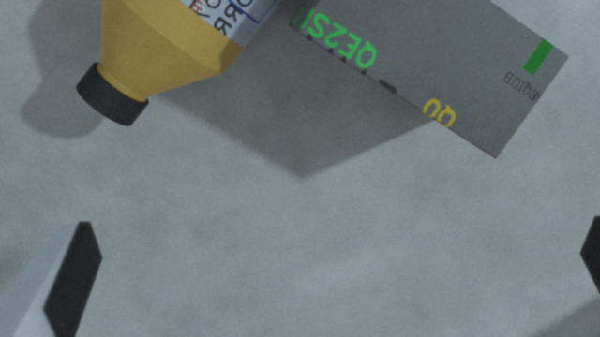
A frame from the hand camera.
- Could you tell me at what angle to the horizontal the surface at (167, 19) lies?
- 3°
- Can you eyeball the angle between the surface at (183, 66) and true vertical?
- 40°
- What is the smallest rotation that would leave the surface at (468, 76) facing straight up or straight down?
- 0°
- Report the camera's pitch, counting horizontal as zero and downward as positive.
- 74°
